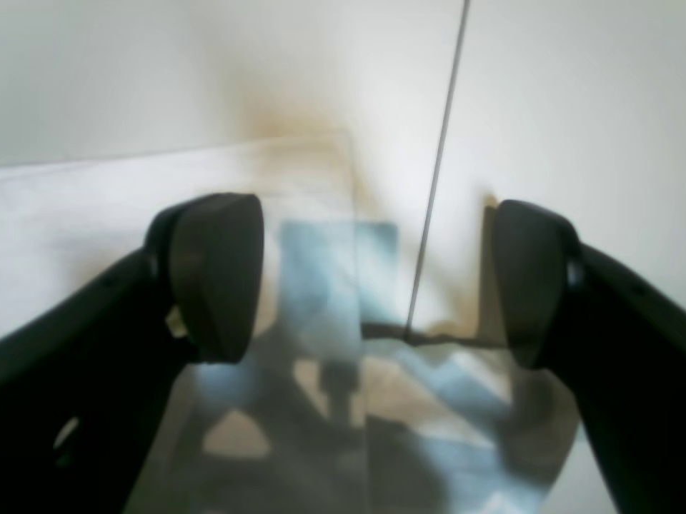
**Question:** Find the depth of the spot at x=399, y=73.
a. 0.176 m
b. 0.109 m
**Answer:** b

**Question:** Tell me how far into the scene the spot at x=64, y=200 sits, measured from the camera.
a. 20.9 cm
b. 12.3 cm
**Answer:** b

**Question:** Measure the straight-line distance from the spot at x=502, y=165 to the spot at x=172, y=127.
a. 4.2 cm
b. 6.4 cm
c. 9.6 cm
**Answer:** c

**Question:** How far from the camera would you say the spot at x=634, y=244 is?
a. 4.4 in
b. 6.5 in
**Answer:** a

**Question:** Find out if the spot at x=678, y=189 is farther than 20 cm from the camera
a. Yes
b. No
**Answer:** b

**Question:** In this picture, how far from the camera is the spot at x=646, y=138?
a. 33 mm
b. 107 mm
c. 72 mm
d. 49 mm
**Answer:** b

